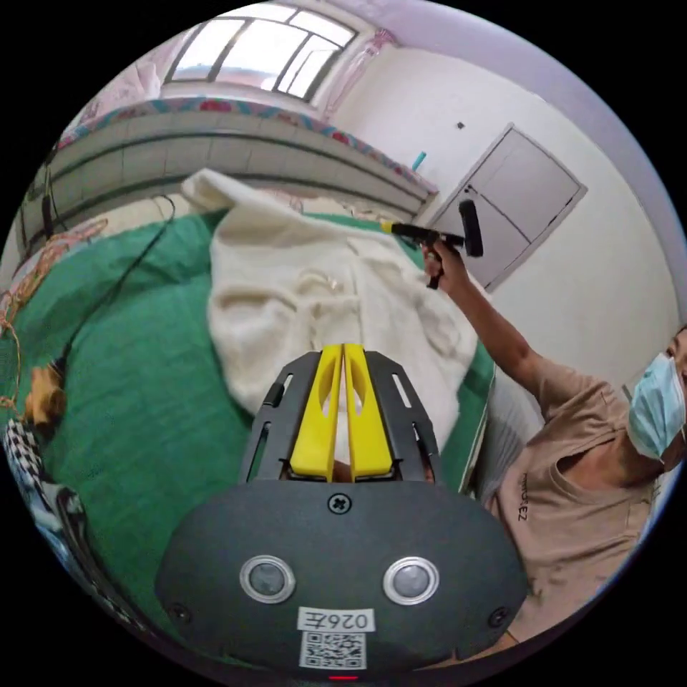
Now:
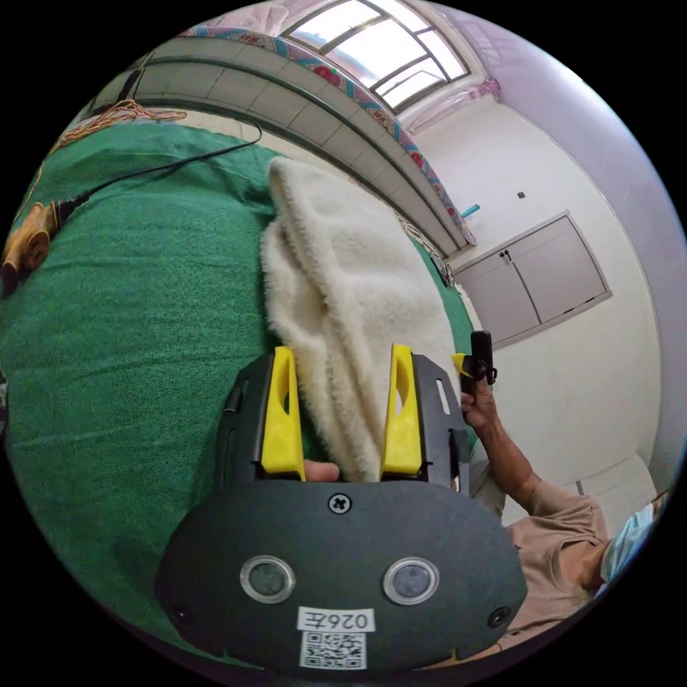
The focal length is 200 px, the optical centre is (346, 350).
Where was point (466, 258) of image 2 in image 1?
[434, 208]
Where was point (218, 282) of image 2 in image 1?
[185, 368]
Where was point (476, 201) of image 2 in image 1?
[421, 148]
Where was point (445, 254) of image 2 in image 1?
[412, 213]
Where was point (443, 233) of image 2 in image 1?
[401, 194]
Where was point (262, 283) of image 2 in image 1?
[215, 354]
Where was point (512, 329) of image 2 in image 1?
[505, 260]
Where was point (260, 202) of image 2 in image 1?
[196, 275]
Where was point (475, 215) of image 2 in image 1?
[425, 162]
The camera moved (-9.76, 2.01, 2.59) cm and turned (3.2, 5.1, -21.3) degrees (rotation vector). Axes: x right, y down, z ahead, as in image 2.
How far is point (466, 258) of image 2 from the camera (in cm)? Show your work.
In image 1: (434, 208)
Lens distortion: too large to triangulate
Depth by eye ≈ 234.1 cm
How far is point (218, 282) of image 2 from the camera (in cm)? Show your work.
In image 1: (185, 368)
Lens distortion: too large to triangulate
Depth by eye ≈ 16.5 cm
